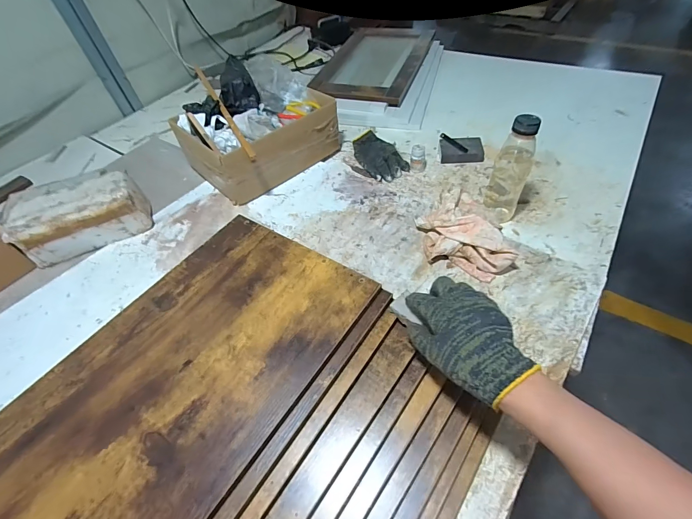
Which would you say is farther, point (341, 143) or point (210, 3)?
point (210, 3)

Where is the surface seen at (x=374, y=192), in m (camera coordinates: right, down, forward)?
(0.063, -0.150, 0.758)

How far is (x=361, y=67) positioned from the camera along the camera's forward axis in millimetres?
1100

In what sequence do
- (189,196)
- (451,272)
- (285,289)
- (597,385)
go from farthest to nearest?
(597,385)
(189,196)
(451,272)
(285,289)

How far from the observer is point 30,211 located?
662 millimetres

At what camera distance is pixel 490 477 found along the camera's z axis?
0.398 m

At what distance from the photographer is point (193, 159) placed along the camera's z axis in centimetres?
81.3

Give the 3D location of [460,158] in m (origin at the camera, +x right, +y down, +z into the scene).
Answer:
(0.271, -0.241, 0.801)

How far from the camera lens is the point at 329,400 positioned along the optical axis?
376 millimetres

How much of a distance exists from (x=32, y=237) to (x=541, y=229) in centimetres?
98.5

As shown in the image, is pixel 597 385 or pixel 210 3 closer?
pixel 210 3

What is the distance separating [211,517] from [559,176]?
0.853m

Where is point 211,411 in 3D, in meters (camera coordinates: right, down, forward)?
(-0.143, 0.161, 0.359)

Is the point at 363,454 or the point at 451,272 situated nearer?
the point at 363,454

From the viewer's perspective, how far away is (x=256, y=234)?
527 millimetres

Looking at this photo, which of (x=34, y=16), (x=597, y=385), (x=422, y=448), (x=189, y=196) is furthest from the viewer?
(x=597, y=385)

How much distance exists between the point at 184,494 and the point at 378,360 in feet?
0.764

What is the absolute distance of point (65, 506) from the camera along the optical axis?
31.5 cm

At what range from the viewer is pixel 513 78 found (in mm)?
1116

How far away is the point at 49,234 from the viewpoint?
65.4 cm

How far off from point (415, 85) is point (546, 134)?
0.401m

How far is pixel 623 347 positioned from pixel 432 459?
1.437 m

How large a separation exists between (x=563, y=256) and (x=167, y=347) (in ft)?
2.144
